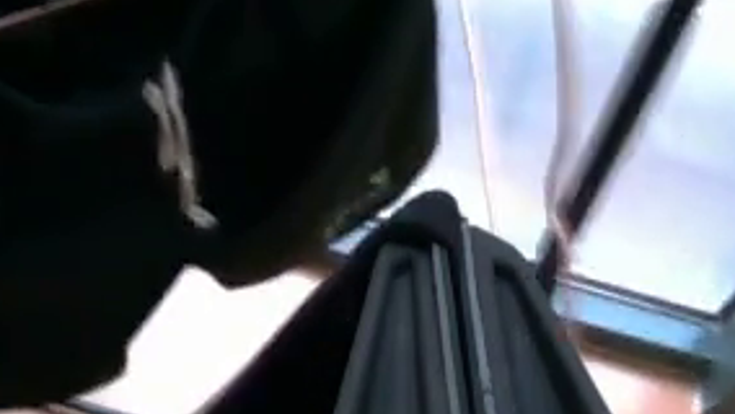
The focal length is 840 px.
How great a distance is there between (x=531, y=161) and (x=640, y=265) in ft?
1.011

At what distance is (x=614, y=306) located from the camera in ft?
4.877

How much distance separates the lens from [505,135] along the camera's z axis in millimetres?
1284

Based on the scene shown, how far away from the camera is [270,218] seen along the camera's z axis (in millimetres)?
654

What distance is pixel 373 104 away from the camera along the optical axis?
25.25 inches

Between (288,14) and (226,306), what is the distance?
97.8cm

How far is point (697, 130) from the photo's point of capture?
118.1 cm

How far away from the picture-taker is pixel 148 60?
505 mm

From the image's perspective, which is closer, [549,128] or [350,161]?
[350,161]

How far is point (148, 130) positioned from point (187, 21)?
0.071m

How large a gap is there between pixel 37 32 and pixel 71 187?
0.097 m

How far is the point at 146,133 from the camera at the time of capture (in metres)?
0.523

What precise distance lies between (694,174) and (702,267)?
23.8cm

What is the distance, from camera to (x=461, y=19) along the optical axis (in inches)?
44.92

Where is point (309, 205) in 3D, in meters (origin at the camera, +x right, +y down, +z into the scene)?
(-0.046, 0.000, 0.677)

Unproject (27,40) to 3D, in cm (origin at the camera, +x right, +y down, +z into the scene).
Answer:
(-18.6, -9.1, 47.4)

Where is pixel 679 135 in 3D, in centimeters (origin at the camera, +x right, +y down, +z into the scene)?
(44.2, -10.0, 119.4)

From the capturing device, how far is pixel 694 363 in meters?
1.469

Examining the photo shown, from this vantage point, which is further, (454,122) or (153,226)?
(454,122)

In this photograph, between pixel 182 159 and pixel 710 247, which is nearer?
pixel 182 159

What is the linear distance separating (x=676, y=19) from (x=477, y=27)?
2.400 ft
